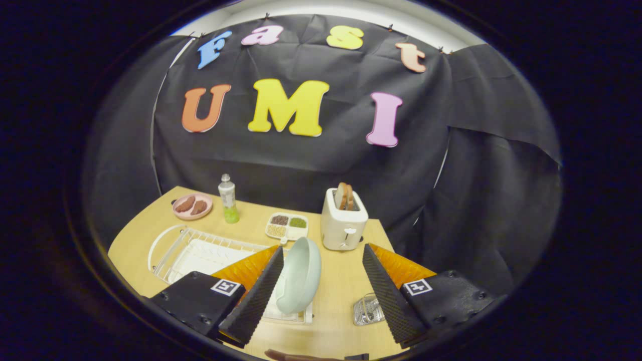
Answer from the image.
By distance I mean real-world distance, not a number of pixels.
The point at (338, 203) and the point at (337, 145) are 0.32 meters apart.
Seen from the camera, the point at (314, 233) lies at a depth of 0.60 meters.
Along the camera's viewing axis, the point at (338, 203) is 0.56 meters out.
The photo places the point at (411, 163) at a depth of 0.77 meters.
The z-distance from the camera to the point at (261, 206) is 0.71 meters.
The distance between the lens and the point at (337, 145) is 0.71 meters.
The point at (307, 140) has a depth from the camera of 0.69 meters.
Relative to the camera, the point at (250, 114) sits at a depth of 0.61 meters.
